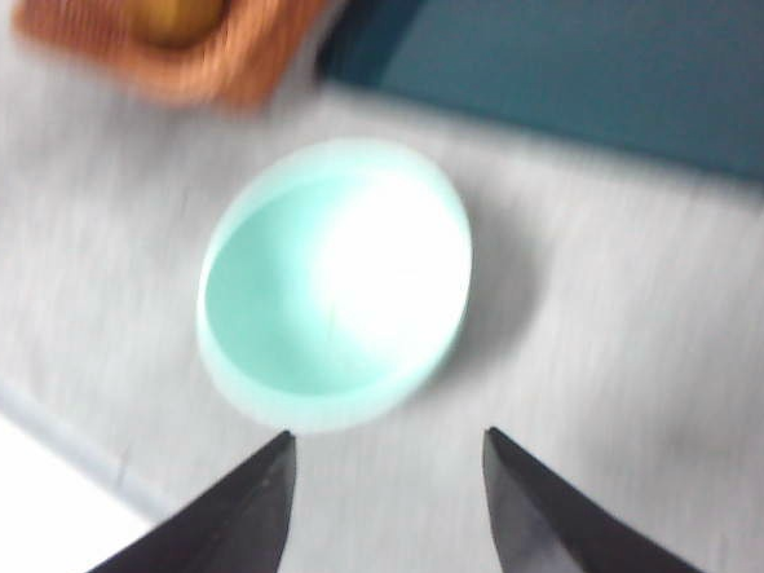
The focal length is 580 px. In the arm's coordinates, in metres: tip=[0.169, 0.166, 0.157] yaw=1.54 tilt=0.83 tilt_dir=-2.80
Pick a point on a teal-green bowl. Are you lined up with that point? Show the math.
Teal-green bowl: pixel (338, 272)
Going straight down, the gripper lands at: (507, 500)
Gap right in the picture ≈ -0.079 m
Gap up in the picture ≈ 0.113 m
Picture right, in the arm's axes = (cos(yaw), sin(yaw)) = (cos(1.54), sin(1.54)) = (0.031, 1.000)
Picture up, in the arm's axes = (-sin(yaw), cos(yaw)) = (-1.000, 0.031)
Move = gap right × picture right + gap up × picture up = -0.079 × (0.031, 1.000) + 0.113 × (-1.000, 0.031) = (-0.115, -0.075) m
Target = tip + move = (0.169, 0.166) + (-0.115, -0.075) = (0.054, 0.091) m
Distance to move = √((-0.115)² + (-0.075)²) = 0.137 m
Lined up (within 0.02 m)? 0.137 ≥ 0.02, so no
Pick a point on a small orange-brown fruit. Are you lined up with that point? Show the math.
Small orange-brown fruit: pixel (159, 22)
Going straight down, the gripper lands at: (507, 500)
Gap right in the picture ≈ -0.179 m
Gap up in the picture ≈ 0.271 m
Picture right, in the arm's axes = (cos(yaw), sin(yaw)) = (cos(1.54), sin(1.54)) = (0.031, 1.000)
Picture up, in the arm's axes = (-sin(yaw), cos(yaw)) = (-1.000, 0.031)
Move = gap right × picture right + gap up × picture up = -0.179 × (0.031, 1.000) + 0.271 × (-1.000, 0.031) = (-0.277, -0.171) m
Target = tip + move = (0.169, 0.166) + (-0.277, -0.171) = (-0.108, -0.005) m
Distance to move = √((-0.277)² + (-0.171)²) = 0.326 m
Lined up (within 0.02 m)? 0.326 ≥ 0.02, so no
